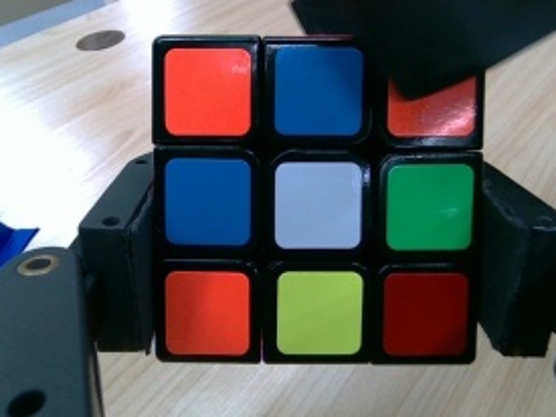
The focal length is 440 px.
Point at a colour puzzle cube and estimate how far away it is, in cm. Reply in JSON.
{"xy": [316, 169], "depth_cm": 7.7}
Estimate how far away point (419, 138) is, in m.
0.07
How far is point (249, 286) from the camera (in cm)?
7.9
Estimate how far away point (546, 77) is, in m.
0.32
